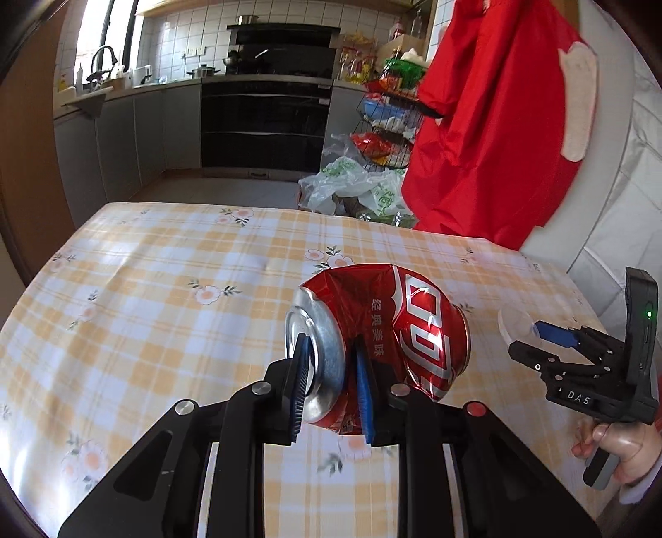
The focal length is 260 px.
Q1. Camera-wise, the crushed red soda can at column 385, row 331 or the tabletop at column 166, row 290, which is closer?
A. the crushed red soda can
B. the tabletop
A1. A. the crushed red soda can

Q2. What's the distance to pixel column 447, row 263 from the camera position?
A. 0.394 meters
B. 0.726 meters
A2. A. 0.394 meters

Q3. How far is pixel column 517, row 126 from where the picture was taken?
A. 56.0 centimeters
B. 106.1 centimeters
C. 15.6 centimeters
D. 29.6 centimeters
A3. D. 29.6 centimeters

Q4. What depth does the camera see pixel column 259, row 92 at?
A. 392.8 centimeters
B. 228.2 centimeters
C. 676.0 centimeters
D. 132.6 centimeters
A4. D. 132.6 centimeters

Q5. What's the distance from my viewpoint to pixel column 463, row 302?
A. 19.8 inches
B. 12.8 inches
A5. B. 12.8 inches

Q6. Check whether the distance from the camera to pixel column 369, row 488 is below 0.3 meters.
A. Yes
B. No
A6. A. Yes

